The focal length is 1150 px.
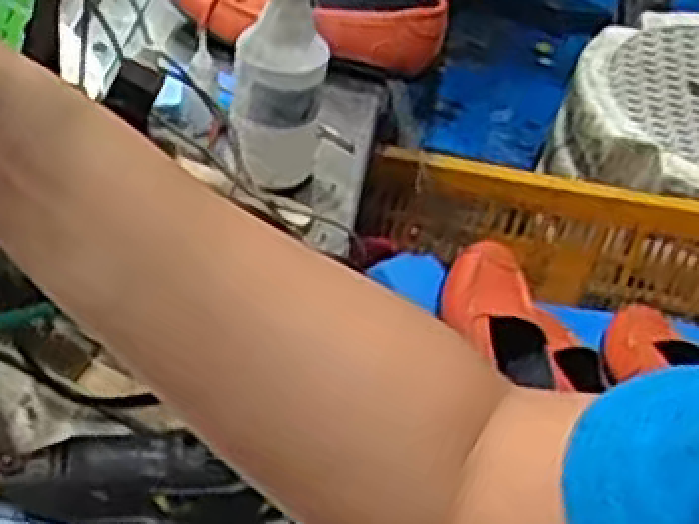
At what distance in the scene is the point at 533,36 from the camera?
2807 millimetres

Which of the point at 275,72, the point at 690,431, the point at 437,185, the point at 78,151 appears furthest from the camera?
the point at 437,185

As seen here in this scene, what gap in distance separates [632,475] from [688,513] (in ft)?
0.066

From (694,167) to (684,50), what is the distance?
0.281 m

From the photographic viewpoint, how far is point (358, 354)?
0.362 metres

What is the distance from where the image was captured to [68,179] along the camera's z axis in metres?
0.333

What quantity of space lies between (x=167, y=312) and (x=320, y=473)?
0.069 meters

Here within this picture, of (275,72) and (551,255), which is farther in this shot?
(551,255)

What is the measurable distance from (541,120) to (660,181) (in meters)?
1.285

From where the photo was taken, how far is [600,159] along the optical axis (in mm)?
1309

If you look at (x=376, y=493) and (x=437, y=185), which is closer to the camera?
(x=376, y=493)

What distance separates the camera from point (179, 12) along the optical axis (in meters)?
1.032

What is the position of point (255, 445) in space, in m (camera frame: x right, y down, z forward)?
(-0.030, 0.057, 0.364)

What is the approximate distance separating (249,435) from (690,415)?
13.1 centimetres

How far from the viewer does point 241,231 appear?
1.186 feet

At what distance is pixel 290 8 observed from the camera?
0.796 meters

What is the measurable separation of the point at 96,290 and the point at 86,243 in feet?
0.051

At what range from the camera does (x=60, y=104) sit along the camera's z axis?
1.095 ft

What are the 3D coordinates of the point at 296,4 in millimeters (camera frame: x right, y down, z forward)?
(-37, -180, 795)

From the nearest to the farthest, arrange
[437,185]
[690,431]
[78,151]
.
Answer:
[690,431]
[78,151]
[437,185]

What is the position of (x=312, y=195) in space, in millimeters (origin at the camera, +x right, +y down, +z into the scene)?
(-29, -52, 895)

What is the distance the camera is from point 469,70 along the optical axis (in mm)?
2595
